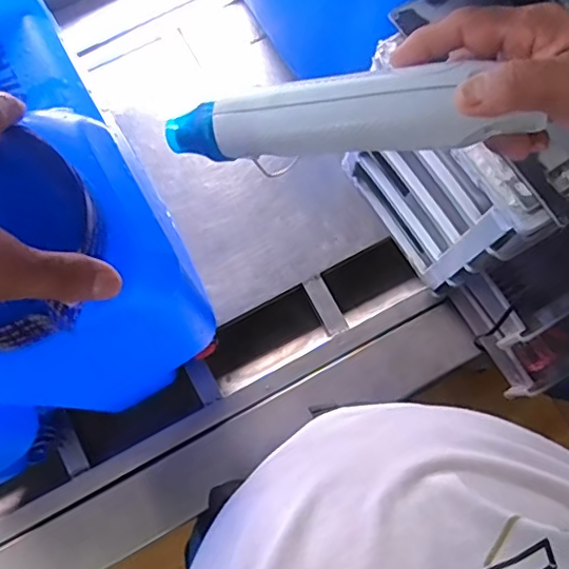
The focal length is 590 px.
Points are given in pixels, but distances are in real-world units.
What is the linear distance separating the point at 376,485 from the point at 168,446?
42.6cm

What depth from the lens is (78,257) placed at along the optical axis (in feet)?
0.923

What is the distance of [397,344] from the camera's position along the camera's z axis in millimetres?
721

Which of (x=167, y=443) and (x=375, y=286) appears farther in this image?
(x=375, y=286)

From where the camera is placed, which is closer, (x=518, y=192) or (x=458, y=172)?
(x=518, y=192)

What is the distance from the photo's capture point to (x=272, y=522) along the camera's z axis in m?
0.326

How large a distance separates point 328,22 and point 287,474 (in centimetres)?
45.2

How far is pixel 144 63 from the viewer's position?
0.824 metres

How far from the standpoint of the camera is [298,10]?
0.628m

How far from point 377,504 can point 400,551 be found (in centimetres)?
2.9

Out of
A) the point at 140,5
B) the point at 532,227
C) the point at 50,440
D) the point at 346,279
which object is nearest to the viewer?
the point at 532,227

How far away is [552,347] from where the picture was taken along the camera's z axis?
2.273 feet

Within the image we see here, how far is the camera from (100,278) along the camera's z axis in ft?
0.945

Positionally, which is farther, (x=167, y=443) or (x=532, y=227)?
(x=167, y=443)

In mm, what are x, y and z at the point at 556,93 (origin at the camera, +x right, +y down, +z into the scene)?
(125, -87, 268)

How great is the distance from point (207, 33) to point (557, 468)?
2.415 feet

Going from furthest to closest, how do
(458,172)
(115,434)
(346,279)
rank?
(346,279)
(115,434)
(458,172)

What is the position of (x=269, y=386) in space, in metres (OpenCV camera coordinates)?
(-0.018, 0.122, 0.703)

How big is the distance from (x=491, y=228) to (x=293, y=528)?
328mm

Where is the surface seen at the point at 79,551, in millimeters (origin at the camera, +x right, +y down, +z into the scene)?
(-237, 309, 678)

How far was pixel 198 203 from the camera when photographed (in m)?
0.762

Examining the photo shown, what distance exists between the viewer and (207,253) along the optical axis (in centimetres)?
74.4

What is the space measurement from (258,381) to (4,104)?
0.470 m
